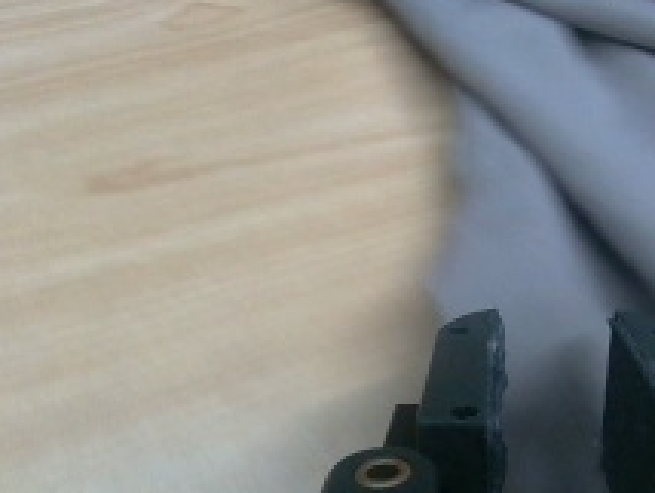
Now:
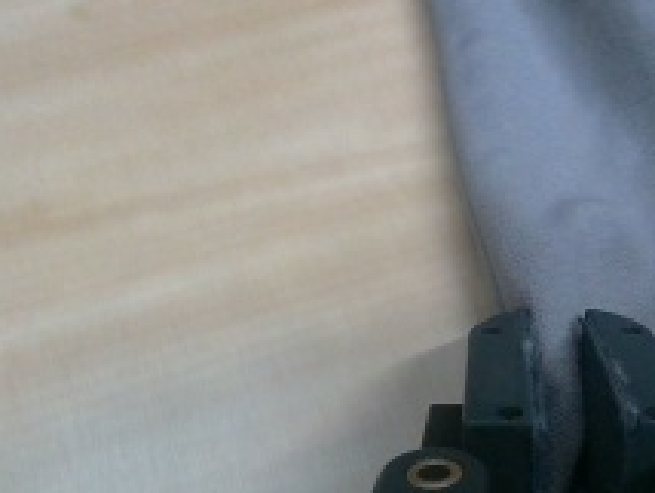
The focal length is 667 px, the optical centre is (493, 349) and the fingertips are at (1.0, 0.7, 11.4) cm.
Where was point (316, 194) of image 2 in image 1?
[360, 161]
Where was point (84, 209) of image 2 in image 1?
[182, 166]
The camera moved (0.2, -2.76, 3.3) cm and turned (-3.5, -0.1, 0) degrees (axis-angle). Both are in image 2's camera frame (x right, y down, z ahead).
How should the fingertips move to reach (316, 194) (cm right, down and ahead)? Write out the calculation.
In image 1: (360, 161)
Lens distortion: small
Corrected for the turn = (360, 161) rotated by (3.5, 0.1, 0) degrees = (359, 116)
Shift in y = 116 - 194 = -78 px
Pixels from centre = 116 - 349 = -233 px
Depth = (focal length × move down - pixels from centre × move ahead) / shift = (667 × (-2.76) - (-233) × 3.3) / (-78) = (-1840.92 - (-768.9)) / (-78) = -1072.02 / (-78) = 13.7 cm
Right of the camera = (x - centre x) × depth / focal length = (316 - 493) × 13.7 / 667 = -3.6 cm
Down from the camera = (y - centre y) × depth / focal length = (194 - 349) × 13.7 / 667 = -3.2 cm
From the fingertips = (right, down, depth) - fingertips = (-3.6, -3.2, 13.7) - (1.0, 0.7, 11.4) = (-4.6, -3.9, 2.3) cm
Between the fingers? no
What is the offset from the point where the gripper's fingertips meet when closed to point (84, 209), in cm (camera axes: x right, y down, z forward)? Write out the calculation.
In image 1: (182, 166)
Lens distortion: small
Corrected for the turn = (182, 166) rotated by (3.5, 0.1, 0) degrees = (178, 122)
Shift in x = 178 - 84 = 94 px
Pixels from centre = 178 - 493 = -315 px
Depth = (focal length × move right - pixels from centre × move ahead) / shift = (667 × 0.2 - (-315) × 3.3) / 94 = (133.4 - (-1039.5)) / 94 = 1172.9 / 94 = 12.5 cm
Right of the camera = (x - centre x) × depth / focal length = (84 - 493) × 12.5 / 667 = -7.7 cm
Down from the camera = (y - centre y) × depth / focal length = (209 - 349) × 12.5 / 667 = -2.6 cm
From the fingertips = (right, down, depth) - fingertips = (-7.7, -2.6, 12.5) - (1.0, 0.7, 11.4) = (-8.7, -3.3, 1.1) cm
Between the fingers? no
